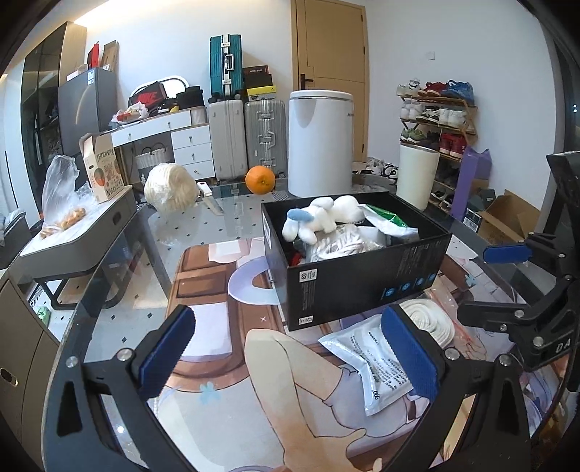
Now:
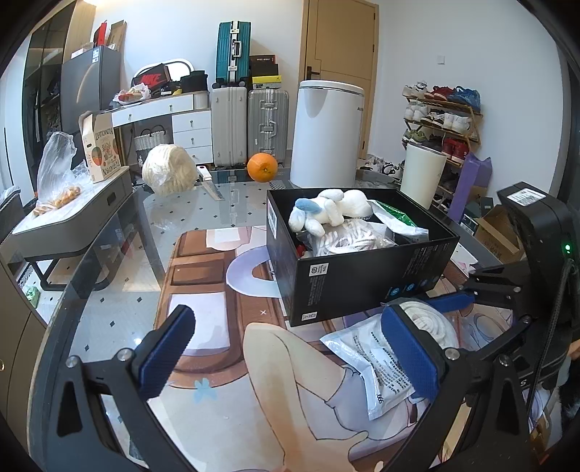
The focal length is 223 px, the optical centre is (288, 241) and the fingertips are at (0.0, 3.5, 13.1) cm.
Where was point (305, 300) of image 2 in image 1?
[299, 305]
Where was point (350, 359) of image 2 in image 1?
[347, 357]
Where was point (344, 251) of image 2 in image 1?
[333, 256]
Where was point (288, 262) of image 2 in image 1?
[280, 270]
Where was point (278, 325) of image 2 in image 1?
[278, 330]
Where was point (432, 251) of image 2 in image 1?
[424, 250]
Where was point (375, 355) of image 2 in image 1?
[373, 354]
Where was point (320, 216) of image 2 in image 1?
[313, 225]
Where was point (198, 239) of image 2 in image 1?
[201, 254]
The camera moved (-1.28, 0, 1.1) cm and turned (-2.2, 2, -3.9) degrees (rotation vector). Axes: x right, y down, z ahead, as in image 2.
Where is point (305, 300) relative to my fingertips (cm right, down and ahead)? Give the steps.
In image 1: (299, 305)
Lens distortion: small
With the camera's turn undone = (299, 305) rotated by (2.2, -2, 3.9) degrees = (287, 296)
Parallax in x = 287 - 305 = -18 px
Pixels from centre = 287 - 288 = -1 px
Depth = (focal length · move right - pixels from centre · move ahead) / parallax = (223 · (-1.28) - (-1) · 1.1) / (-18) = (-285.44 - (-1.1)) / (-18) = -284.34 / (-18) = 15.8 cm
Right of the camera = (x - centre x) · depth / focal length = (305 - 288) · 15.8 / 223 = 1.2 cm
Down from the camera = (y - centre y) · depth / focal length = (300 - 241) · 15.8 / 223 = 4.2 cm
From the fingertips = (right, down, depth) - fingertips = (1.2, 4.2, 15.8) - (0.0, 3.5, 13.1) = (1.2, 0.7, 2.7) cm
Between the fingers? no
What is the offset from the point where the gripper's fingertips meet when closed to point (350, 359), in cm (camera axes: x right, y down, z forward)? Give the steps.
In image 1: (347, 357)
Lens distortion: too large to triangulate
Estimated depth ≈ 14.4 cm
Right of the camera ≈ 4.5 cm
Down from the camera ≈ 8.7 cm
From the fingertips = (right, down, depth) - fingertips = (4.5, 8.7, 14.4) - (0.0, 3.5, 13.1) = (4.5, 5.2, 1.3) cm
Between the fingers? no
